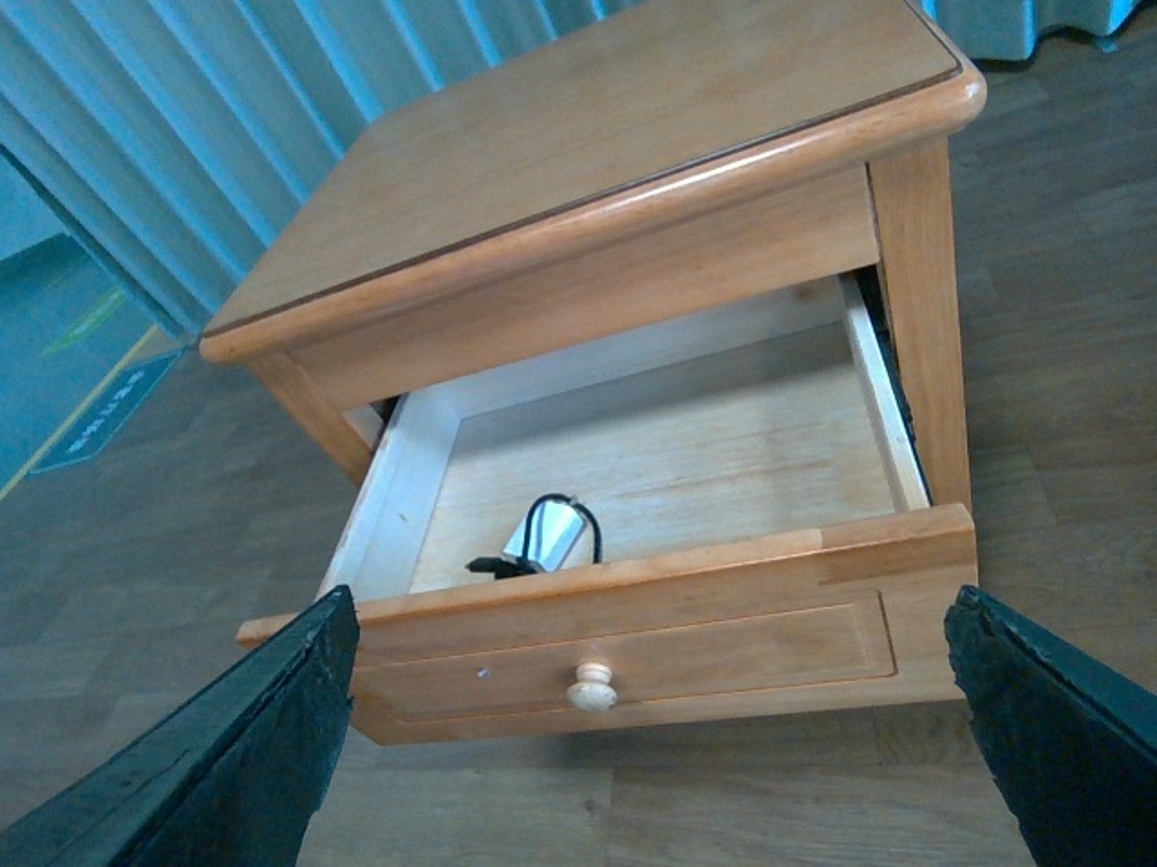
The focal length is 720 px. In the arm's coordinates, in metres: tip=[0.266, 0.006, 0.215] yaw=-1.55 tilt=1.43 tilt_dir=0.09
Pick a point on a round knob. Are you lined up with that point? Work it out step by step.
Round knob: pixel (592, 694)
Spot straight below the gripper: below the picture
Offset right in the picture: about -0.101 m
Offset up in the picture: about 0.133 m
Picture right, in the arm's axes = (cos(yaw), sin(yaw)) = (cos(-1.55), sin(-1.55)) = (0.021, -1.000)
Picture up, in the arm's axes = (-sin(yaw), cos(yaw)) = (1.000, 0.021)
Move = offset right * picture right + offset up * picture up = -0.101 * (0.021, -1.000) + 0.133 * (1.000, 0.021) = (0.131, 0.104) m
Target = tip + move = (0.266, 0.006) + (0.131, 0.104) = (0.397, 0.110) m
Distance to move = sqrt(0.131^2 + 0.104^2) = 0.167 m
Lined up (within 0.02 m)? 0.167 >= 0.02, so no
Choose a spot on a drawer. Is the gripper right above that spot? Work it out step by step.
Drawer: pixel (781, 577)
Spot straight below the gripper: below the picture
Offset right in the picture: about 0.007 m
Offset up in the picture: about 0.135 m
Picture right, in the arm's axes = (cos(yaw), sin(yaw)) = (cos(-1.55), sin(-1.55)) = (0.021, -1.000)
Picture up, in the arm's axes = (-sin(yaw), cos(yaw)) = (1.000, 0.021)
Move = offset right * picture right + offset up * picture up = 0.007 * (0.021, -1.000) + 0.135 * (1.000, 0.021) = (0.135, -0.004) m
Target = tip + move = (0.266, 0.006) + (0.135, -0.004) = (0.401, 0.002) m
Distance to move = sqrt(0.135^2 + (-0.004)^2) = 0.135 m
Lined up (within 0.02 m)? 0.135 >= 0.02, so no
